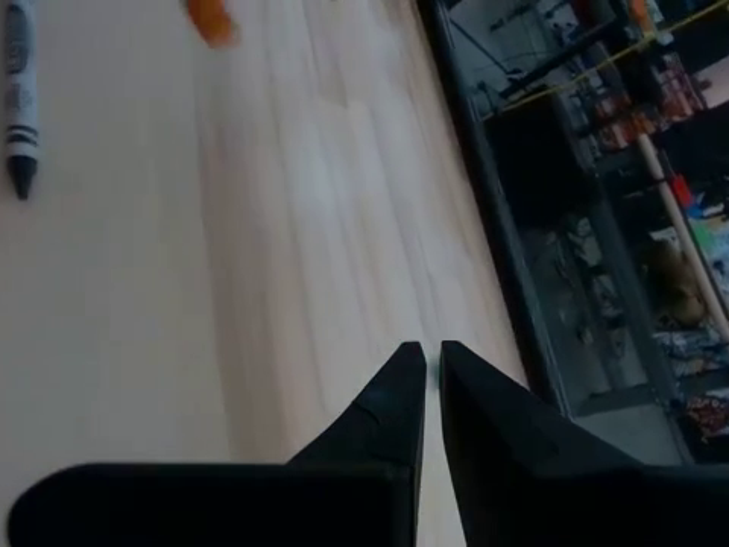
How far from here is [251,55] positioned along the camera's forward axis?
27.0cm

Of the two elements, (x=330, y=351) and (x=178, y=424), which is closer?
(x=178, y=424)

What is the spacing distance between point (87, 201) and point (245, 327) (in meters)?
0.07

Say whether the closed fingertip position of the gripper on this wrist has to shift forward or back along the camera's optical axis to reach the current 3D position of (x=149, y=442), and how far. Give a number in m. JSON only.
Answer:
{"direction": "forward", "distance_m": 0.049}

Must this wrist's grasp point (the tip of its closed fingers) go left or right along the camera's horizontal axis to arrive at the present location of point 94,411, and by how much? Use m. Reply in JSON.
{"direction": "left", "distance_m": 0.095}

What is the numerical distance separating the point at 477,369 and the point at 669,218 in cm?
258.5

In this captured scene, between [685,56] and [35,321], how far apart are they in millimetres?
2954

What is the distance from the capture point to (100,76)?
19.3 cm

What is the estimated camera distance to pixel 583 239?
2611 mm

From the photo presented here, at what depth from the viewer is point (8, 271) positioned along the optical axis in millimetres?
146

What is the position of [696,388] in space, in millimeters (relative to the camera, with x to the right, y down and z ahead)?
(1506, 521, 2170)

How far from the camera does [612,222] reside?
2.31m

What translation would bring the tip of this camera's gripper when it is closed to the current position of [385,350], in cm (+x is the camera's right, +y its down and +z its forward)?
(-0.3, 2.2, 15.8)

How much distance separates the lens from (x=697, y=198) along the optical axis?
8.113 ft

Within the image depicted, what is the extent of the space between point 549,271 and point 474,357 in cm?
279.0

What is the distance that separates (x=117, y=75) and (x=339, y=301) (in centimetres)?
13.7

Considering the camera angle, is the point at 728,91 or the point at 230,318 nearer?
the point at 230,318

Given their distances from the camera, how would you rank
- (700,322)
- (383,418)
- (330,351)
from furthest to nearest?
1. (700,322)
2. (330,351)
3. (383,418)

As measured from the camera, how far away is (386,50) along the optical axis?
1.335 ft

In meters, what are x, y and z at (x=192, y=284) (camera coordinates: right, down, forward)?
(-0.065, 0.004, 0.190)

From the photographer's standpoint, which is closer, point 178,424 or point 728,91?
point 178,424

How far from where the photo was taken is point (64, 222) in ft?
0.53

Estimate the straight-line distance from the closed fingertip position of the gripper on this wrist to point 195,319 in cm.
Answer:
11.0

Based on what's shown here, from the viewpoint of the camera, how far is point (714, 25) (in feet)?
7.29

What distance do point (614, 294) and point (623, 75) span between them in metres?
1.15

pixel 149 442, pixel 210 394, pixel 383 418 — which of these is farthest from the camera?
pixel 210 394

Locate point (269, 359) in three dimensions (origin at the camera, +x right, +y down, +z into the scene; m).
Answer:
(-0.039, 0.035, 0.205)
